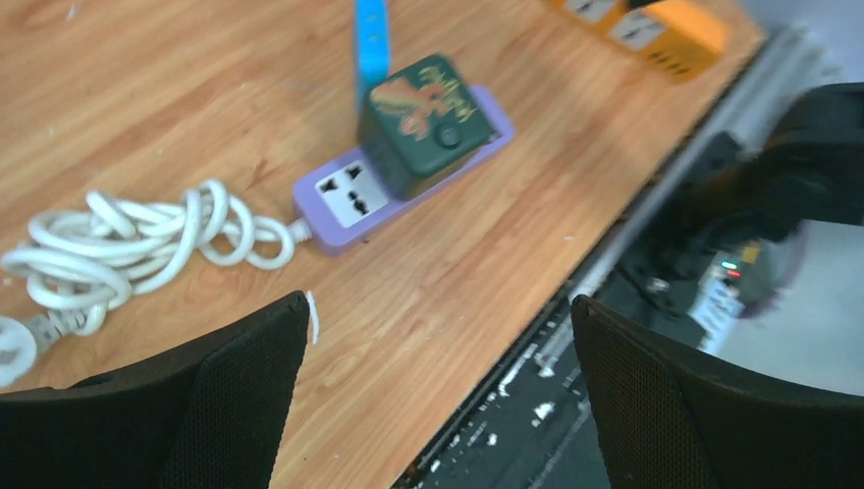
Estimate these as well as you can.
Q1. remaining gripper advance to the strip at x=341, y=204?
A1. Approximately 4.5 inches.

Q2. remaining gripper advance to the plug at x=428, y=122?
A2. Approximately 4.8 inches.

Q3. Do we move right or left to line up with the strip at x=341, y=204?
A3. Pretty sure it's left.

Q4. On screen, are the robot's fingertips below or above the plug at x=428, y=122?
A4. The robot's fingertips appear below the plug at x=428, y=122 in the camera image.

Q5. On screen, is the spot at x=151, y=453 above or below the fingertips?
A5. In the frame, the spot at x=151, y=453 is below the fingertips.

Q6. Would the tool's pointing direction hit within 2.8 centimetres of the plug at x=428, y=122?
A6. Yes.

